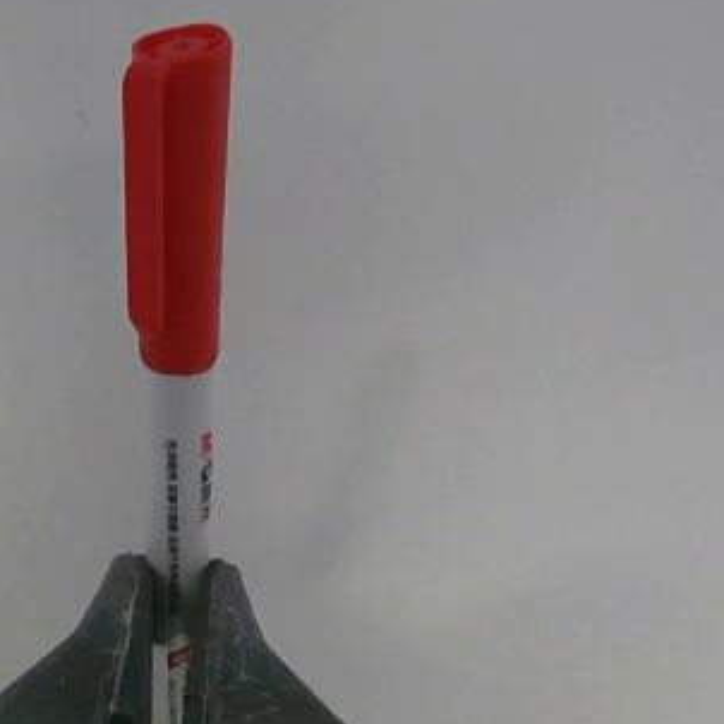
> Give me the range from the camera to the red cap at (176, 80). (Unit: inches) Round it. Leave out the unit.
4
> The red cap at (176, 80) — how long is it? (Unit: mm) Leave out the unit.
41
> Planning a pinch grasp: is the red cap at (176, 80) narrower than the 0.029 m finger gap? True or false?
true
